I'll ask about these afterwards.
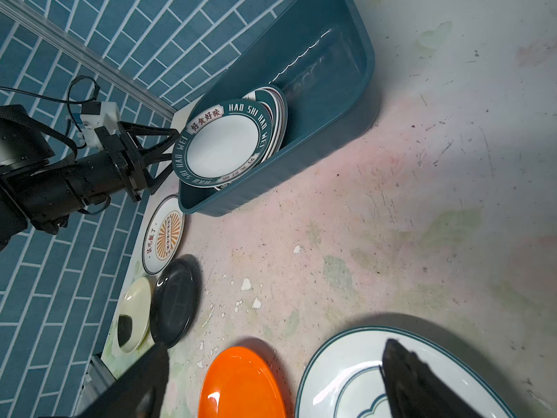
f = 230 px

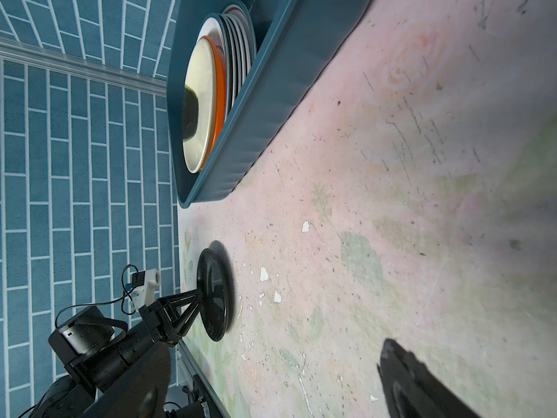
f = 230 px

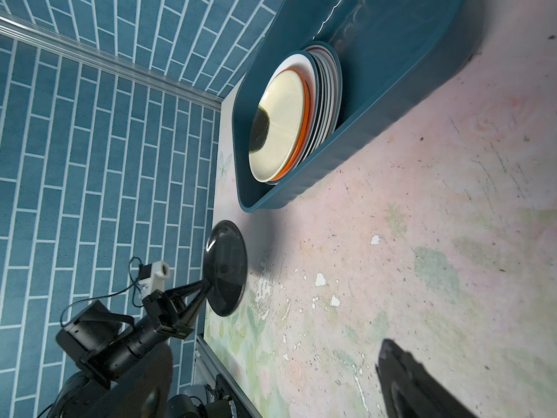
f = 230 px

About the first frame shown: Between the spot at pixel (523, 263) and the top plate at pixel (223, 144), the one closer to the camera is the spot at pixel (523, 263).
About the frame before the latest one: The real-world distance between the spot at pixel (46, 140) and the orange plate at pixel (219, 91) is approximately 61.7 cm.
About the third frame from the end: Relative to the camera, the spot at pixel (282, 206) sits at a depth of 35.8 cm.
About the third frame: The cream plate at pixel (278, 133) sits 36.9 cm from the camera.
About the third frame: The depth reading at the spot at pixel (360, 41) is 32.4 cm.
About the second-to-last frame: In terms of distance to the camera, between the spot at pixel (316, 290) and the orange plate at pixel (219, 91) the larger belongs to the orange plate at pixel (219, 91).
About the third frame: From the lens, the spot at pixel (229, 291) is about 39.2 cm away.
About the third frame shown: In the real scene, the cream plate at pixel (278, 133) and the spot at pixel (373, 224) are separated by 19.2 cm, point to point.
